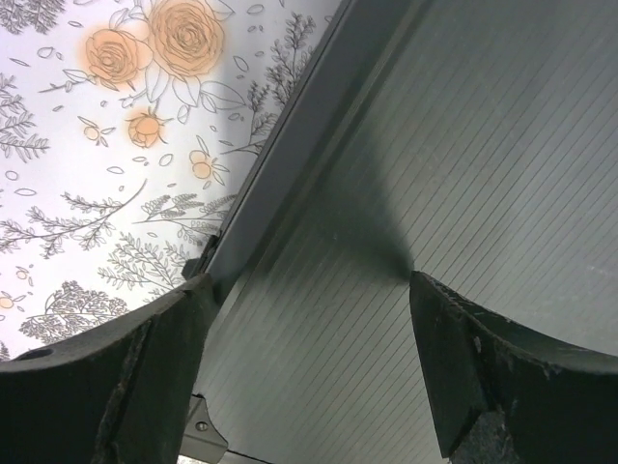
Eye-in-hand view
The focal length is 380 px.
Estimate the distance from the camera to the point at x=331, y=419. Report lengths in cm. Reply in plain English. -> Depth: 17.5 centimeters.
Less than 30 centimeters between the lens and the metal corner fitting at x=203, y=429? True or false? -> true
From where this photo was taken, how far away is the point at x=528, y=63 in cm? Reply in plain English. -> Roughly 12.6 centimeters.
Which is the far one, the point at x=225, y=122 or the point at x=589, y=153? Reply in plain English. -> The point at x=225, y=122 is the more distant one.
Is the gap between the camera and the point at x=345, y=172 smaller than 6 centimeters? True or false? -> false
Depth reading at the point at x=245, y=443 in cm? Reply in plain English. -> Roughly 17.5 centimeters from the viewpoint.
